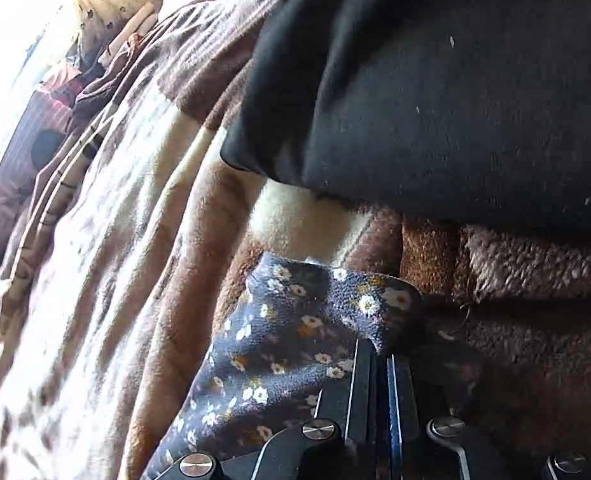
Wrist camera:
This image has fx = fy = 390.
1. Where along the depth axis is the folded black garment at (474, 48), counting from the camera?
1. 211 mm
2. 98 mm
2
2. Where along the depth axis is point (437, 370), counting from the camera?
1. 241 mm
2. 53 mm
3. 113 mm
3
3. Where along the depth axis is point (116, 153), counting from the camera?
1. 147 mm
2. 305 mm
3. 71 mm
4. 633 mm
4
